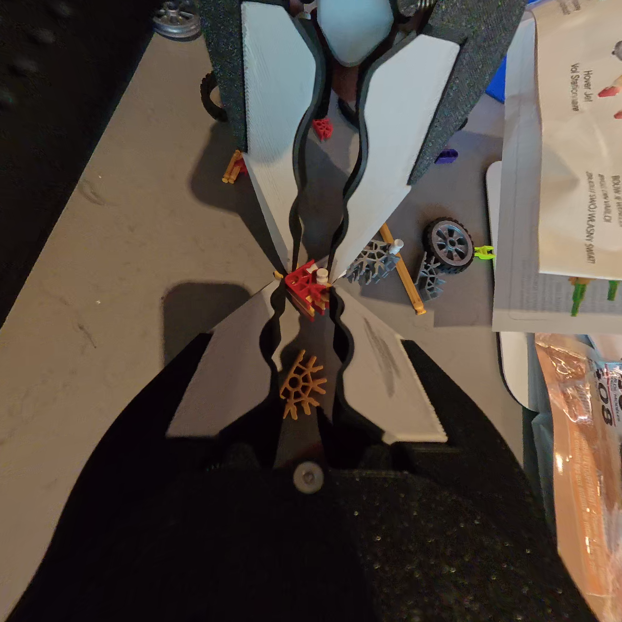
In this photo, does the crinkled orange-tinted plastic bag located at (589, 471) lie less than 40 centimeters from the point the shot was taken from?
yes

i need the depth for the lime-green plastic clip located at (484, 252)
21.4 centimeters

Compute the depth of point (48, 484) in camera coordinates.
11.2 centimeters

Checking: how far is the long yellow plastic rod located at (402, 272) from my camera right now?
18.5 centimeters

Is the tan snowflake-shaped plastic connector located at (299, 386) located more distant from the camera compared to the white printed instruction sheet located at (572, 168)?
yes

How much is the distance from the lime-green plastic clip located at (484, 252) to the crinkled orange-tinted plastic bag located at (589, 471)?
16.3 centimeters

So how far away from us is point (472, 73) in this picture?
8.2 centimeters

